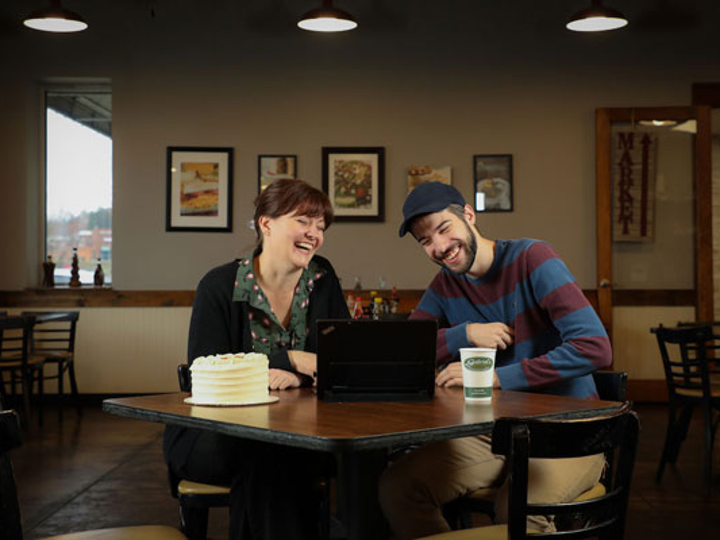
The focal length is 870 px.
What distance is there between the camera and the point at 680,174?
723 centimetres

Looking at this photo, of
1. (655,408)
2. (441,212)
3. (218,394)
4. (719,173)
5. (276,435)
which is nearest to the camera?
(276,435)

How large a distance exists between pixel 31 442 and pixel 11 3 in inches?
152

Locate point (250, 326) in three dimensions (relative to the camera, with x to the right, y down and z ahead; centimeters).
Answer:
(-33, 17, 258)

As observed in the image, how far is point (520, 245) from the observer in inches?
102

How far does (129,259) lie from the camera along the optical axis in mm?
7434

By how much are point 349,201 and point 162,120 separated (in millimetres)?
1756

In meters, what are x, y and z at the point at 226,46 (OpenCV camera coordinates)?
(-1.15, -1.93, 7.47)

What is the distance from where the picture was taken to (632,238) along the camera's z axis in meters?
7.26

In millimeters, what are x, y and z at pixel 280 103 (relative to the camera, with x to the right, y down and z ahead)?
(-686, -1436, 7462)

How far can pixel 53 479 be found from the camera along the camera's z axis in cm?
460

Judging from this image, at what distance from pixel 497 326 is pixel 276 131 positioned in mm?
5274

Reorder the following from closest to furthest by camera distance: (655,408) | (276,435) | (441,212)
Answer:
(276,435) < (441,212) < (655,408)

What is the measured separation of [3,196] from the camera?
741 centimetres

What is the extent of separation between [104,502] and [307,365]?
2.18 meters

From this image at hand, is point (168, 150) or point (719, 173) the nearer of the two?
point (168, 150)

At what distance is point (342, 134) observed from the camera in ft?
24.4

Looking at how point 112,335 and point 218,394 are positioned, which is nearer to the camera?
point 218,394

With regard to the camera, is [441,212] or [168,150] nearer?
[441,212]

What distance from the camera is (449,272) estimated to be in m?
2.70

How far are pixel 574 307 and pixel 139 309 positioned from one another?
553 cm

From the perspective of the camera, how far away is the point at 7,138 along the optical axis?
24.3 feet

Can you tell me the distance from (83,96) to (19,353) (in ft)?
7.86
